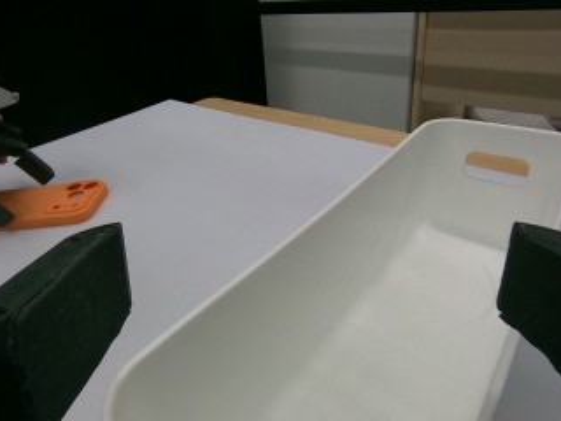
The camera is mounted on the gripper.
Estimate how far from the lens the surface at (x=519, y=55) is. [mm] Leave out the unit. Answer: 1205
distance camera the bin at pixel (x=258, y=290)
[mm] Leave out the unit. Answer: 164
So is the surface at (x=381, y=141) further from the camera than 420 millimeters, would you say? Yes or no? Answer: yes
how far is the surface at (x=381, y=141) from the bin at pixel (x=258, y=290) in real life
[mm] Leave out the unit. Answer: 417
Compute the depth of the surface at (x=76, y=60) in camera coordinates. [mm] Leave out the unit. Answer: 1096
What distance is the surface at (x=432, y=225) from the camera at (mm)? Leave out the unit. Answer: 309
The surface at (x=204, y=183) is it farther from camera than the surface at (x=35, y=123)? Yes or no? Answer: no
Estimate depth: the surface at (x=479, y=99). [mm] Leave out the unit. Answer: 1351
